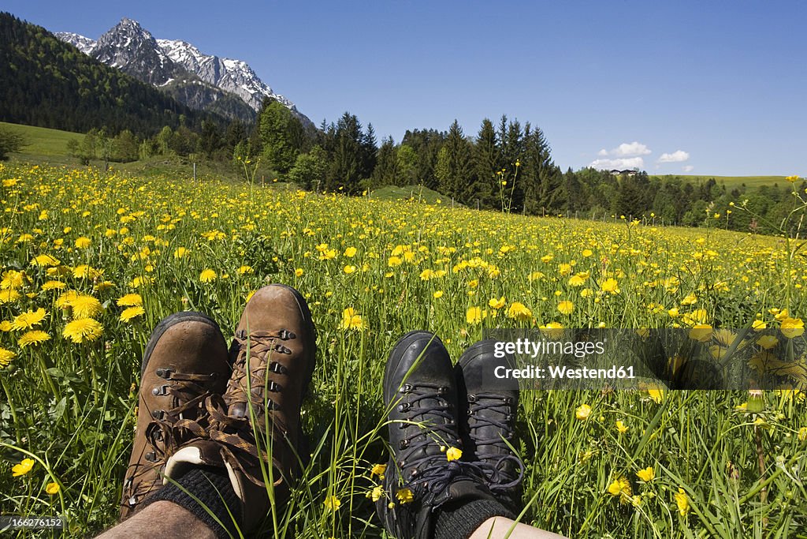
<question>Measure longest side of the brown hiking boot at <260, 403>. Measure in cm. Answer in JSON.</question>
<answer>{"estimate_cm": 28.4}</answer>
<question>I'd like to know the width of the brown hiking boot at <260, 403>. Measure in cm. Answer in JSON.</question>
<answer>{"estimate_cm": 10.3}</answer>
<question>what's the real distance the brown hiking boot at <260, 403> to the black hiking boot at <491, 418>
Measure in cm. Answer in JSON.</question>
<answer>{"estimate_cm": 28.8}</answer>
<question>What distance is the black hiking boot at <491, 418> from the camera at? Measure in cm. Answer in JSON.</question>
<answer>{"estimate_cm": 66.9}</answer>
